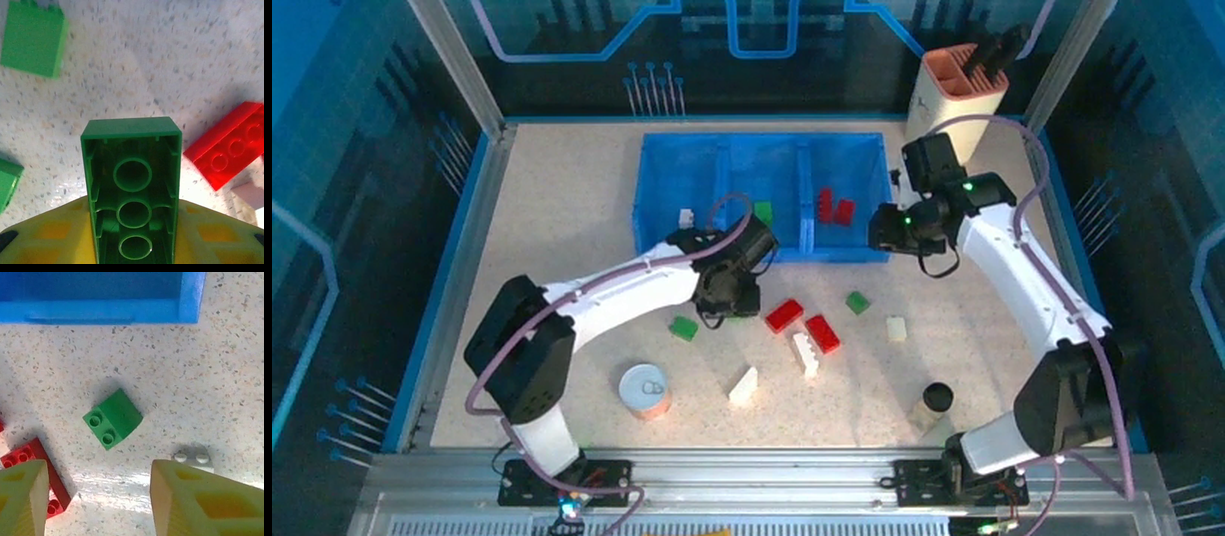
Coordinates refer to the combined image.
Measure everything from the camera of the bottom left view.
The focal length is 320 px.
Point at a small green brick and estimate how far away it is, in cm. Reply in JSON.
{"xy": [113, 419], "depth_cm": 23.8}
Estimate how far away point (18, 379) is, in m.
0.283
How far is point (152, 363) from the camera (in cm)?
25.5
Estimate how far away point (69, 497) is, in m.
0.279
